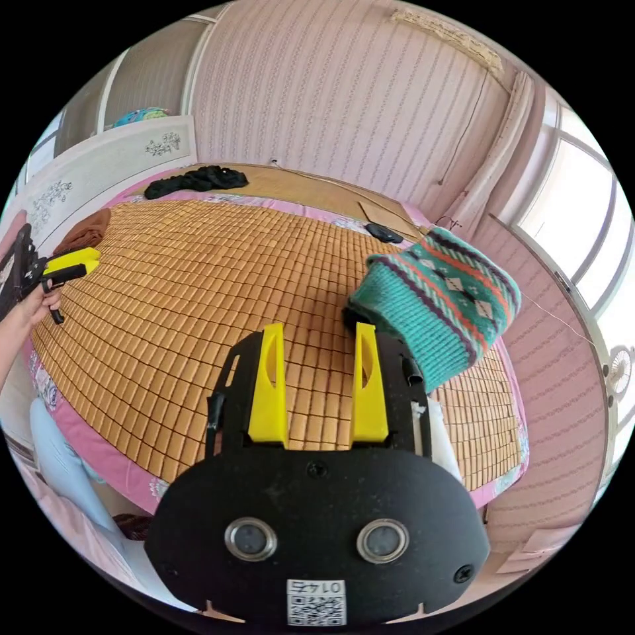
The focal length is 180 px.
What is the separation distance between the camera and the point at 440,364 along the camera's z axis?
11.90 inches

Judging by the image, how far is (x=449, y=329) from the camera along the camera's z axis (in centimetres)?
30.4

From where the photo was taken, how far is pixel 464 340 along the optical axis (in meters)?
0.294

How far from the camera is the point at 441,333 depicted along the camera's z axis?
1.003ft
